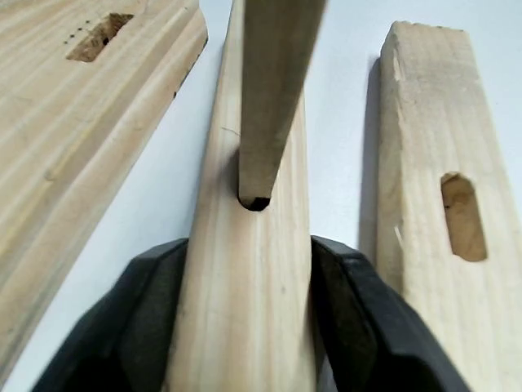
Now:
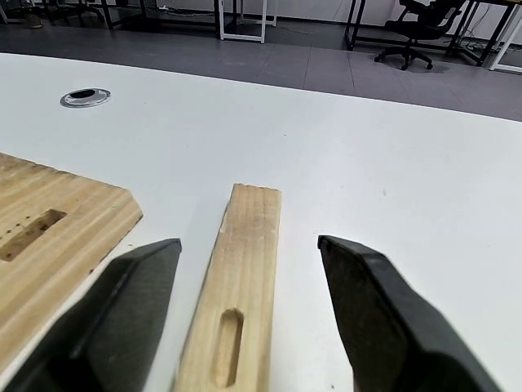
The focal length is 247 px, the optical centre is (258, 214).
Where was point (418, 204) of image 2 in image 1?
out of view
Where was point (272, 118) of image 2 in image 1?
out of view
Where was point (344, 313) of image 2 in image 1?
on the gripper
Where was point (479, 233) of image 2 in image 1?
out of view
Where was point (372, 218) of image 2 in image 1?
out of view
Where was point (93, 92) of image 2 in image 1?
out of view
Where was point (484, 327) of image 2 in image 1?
out of view
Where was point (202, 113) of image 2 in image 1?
out of view
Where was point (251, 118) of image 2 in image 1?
out of view
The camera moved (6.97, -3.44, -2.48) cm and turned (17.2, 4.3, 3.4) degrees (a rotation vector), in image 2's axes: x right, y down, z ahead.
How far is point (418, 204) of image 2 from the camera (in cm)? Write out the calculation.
In image 1: out of view, so can't triangulate
Depth ≈ 19.2 cm
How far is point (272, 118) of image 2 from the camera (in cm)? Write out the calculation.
In image 1: out of view, so can't triangulate
Depth ≈ 27.6 cm
